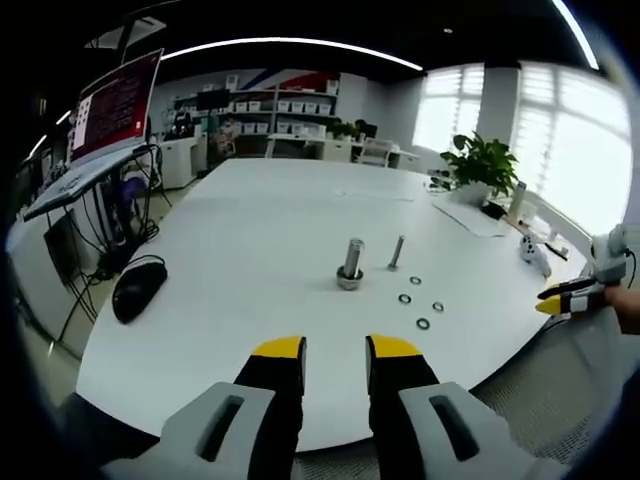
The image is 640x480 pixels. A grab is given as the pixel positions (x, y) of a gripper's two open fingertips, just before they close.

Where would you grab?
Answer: [[333, 253], [372, 272]]

